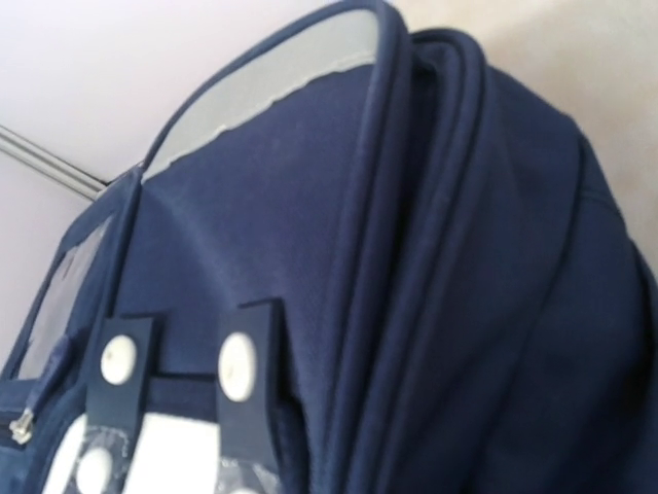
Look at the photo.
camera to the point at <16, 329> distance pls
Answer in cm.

74.9

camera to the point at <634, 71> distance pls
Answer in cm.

23.3

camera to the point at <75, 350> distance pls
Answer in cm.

17.0

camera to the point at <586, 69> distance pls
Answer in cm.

25.7

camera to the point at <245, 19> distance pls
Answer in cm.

51.5

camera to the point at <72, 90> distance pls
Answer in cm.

65.6

